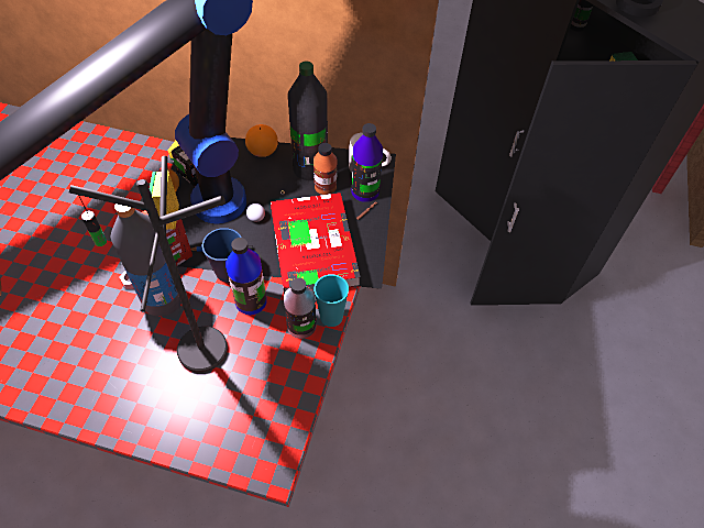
The z-distance from the camera to the cup seen at (331, 293) is 133 centimeters.
The z-distance from the camera to the bottle seen at (366, 165) is 144 centimeters.
The z-distance from the camera to the point at (623, 55) is 188 centimeters.
